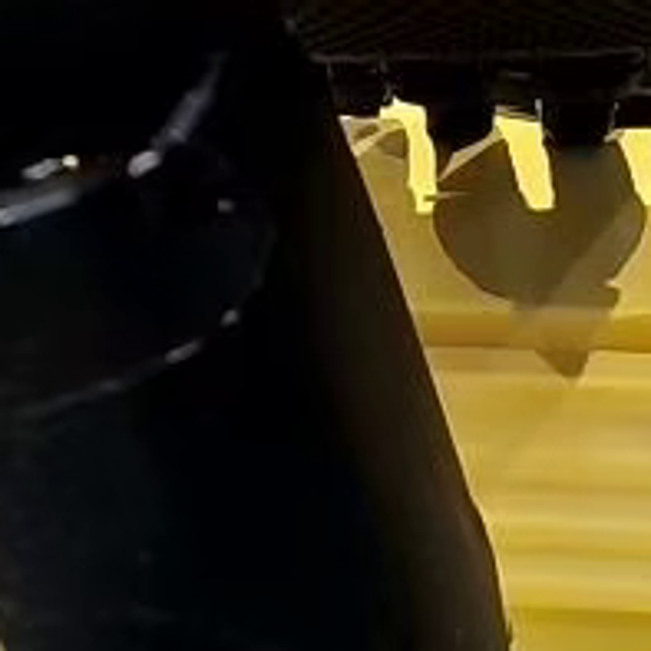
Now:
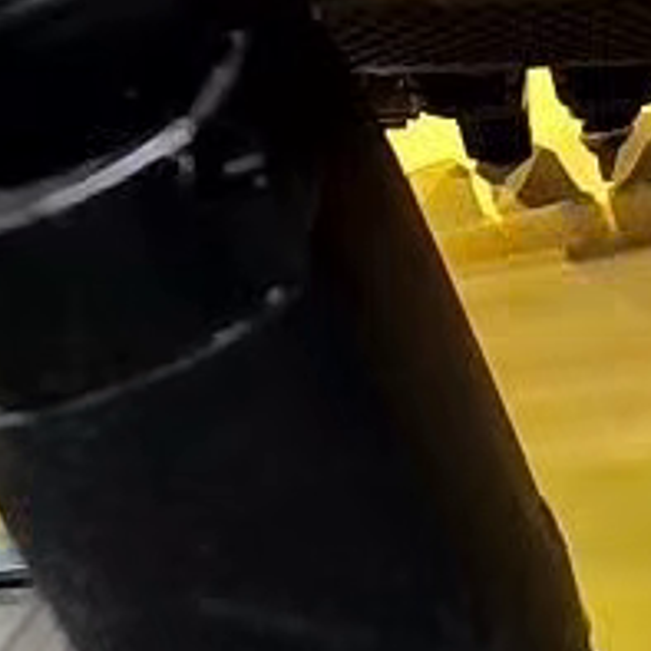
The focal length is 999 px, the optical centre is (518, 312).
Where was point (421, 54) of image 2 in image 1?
on the gripper
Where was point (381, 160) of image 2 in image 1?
on the gripper
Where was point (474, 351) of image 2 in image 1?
on the gripper
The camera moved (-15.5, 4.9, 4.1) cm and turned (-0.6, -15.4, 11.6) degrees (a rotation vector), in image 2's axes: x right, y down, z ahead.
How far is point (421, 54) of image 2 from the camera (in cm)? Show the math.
Same point in image 1: it moves with the camera, so can't triangulate
Depth ≈ 7.5 cm
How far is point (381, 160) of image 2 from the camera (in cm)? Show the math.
Same point in image 1: it moves with the camera, so can't triangulate
Depth ≈ 6.2 cm
